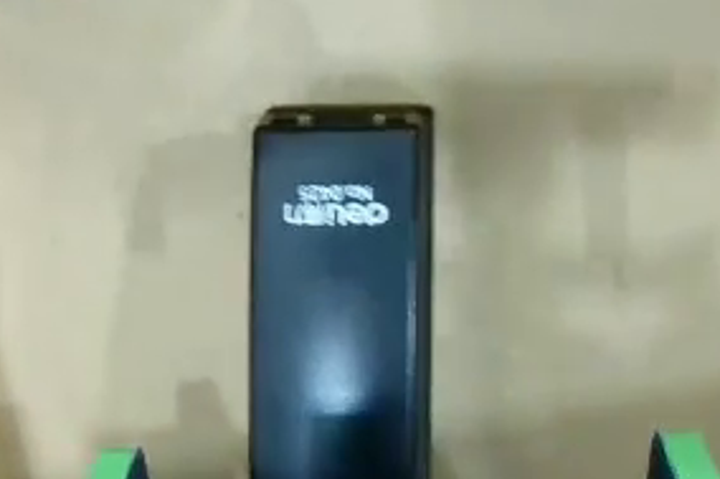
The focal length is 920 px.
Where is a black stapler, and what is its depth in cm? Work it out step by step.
Pixel: (338, 437)
Opposite edges: (250, 430), (430, 432)
Apparent span = √((430 − 250)² + (432 − 430)²) = 180 px
Actual span ≈ 2.7 cm
Distance from the camera = focal length × actual span ÷ apparent span = 920 × 2.7 ÷ 180 = 13.8 cm
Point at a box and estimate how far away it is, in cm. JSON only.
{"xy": [589, 209], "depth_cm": 18.1}
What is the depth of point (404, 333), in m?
0.132
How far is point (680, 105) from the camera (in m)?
0.178
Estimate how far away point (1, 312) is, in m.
0.187
